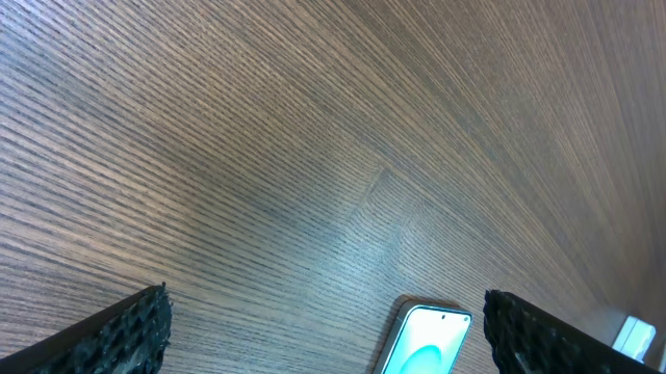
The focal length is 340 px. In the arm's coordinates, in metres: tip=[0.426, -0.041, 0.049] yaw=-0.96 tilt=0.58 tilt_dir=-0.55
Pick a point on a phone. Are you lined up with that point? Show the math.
Phone: pixel (431, 326)
Going straight down, the gripper lands at: (256, 234)
Gap right in the image ≈ 0.110 m
Gap up in the image ≈ -0.082 m
Image right, in the arm's axes = (cos(yaw), sin(yaw)) = (cos(-0.96), sin(-0.96)) = (0.574, -0.819)
Image up, in the arm's axes = (-sin(yaw), cos(yaw)) = (0.819, 0.574)
Move = gap right × image right + gap up × image up = 0.110 × (0.574, -0.819) + (-0.082) × (0.819, 0.574) = (-0.004, -0.137) m
Goal = tip + move = (0.426, -0.041) + (-0.004, -0.137) = (0.422, -0.178) m
Length of the move = √((-0.004)² + (-0.137)²) = 0.137 m
Lined up (within 0.02 m)? 0.137 ≥ 0.02, so no
